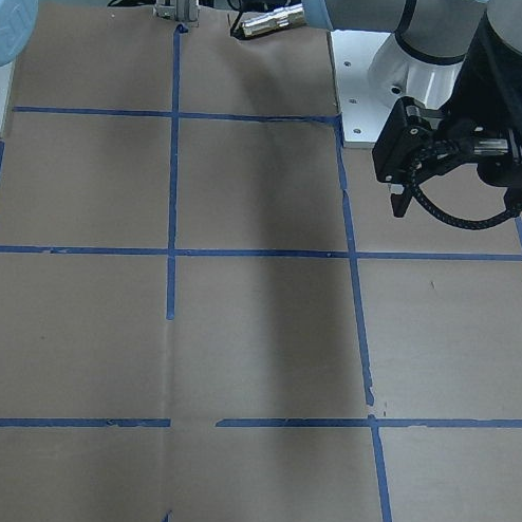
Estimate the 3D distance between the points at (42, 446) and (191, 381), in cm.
18.5
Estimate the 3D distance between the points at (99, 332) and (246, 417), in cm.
21.0
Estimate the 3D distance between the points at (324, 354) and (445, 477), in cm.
19.8
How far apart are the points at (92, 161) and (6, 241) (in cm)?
17.1
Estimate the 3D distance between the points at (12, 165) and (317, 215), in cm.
43.3
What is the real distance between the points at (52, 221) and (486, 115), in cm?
66.0
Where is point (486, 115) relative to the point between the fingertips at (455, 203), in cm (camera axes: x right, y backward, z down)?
-1.7, 11.8, -3.7
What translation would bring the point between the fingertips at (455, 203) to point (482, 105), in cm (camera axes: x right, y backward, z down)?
-2.1, 12.0, -4.3
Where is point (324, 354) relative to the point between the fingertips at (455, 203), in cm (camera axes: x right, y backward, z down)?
-6.0, -32.5, 13.7
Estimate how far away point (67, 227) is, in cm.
98.4
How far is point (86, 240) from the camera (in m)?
0.975
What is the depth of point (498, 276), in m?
0.980
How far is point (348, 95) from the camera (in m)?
1.111
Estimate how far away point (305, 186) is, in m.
1.038
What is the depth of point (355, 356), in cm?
90.9
